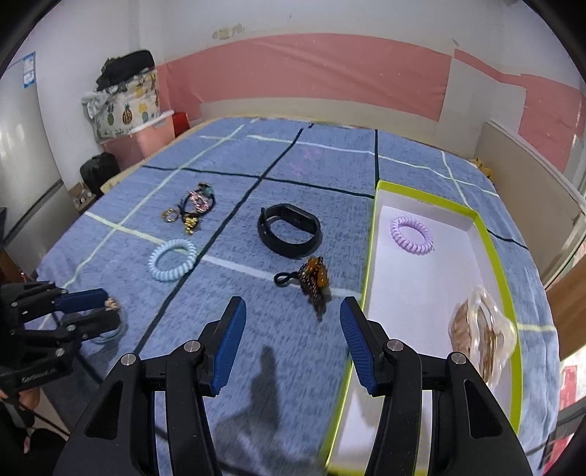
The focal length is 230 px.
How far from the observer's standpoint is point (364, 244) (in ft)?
0.721

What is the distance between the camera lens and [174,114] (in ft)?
4.445

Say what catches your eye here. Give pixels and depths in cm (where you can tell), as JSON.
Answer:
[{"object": "black wristband", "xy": [289, 234], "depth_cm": 22.9}, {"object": "purple spiral hair tie", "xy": [412, 234]}, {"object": "amber beaded hair tie", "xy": [313, 284]}]

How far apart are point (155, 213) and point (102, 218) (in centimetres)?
11.3

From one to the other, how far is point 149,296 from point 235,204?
14.7 centimetres

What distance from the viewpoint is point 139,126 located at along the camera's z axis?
99.9 centimetres

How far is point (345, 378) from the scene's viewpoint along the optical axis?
0.429 feet

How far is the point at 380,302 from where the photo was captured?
0.171 metres

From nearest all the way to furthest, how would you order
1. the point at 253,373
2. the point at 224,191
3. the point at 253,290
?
the point at 253,373 < the point at 253,290 < the point at 224,191

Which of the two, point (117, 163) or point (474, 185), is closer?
point (474, 185)

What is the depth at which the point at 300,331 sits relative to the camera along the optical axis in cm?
15.7

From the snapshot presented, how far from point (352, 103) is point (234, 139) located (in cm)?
107.4

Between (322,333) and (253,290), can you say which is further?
(253,290)

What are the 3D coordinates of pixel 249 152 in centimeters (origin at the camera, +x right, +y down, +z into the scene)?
(-7.5, -16.7, 37.7)

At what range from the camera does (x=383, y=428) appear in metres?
0.042

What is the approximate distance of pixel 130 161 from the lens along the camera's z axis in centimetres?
112.6

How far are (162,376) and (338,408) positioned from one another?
0.111 metres

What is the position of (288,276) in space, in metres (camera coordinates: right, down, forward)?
(-0.002, 0.025, 0.185)
